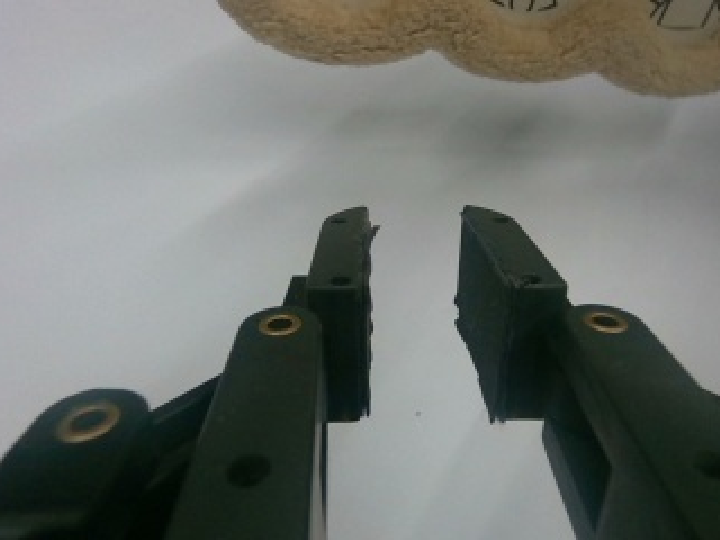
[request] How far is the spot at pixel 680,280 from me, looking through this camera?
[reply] I'd say 23.4 centimetres.
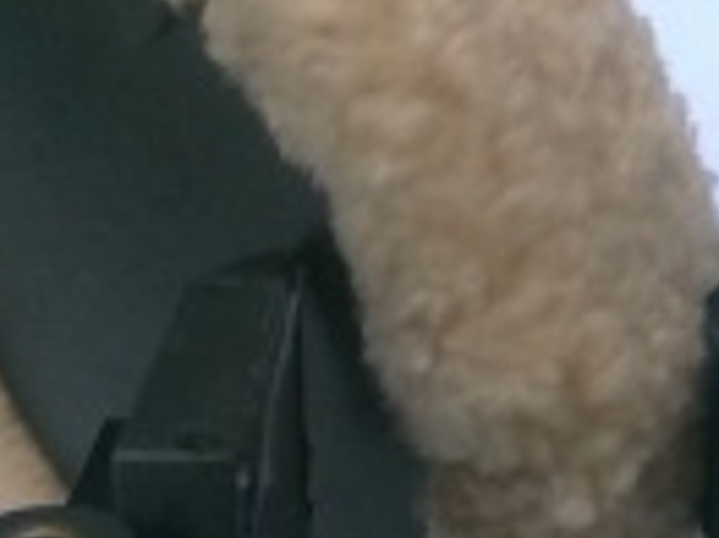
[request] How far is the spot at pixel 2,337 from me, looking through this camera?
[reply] I'd say 17.9 centimetres.
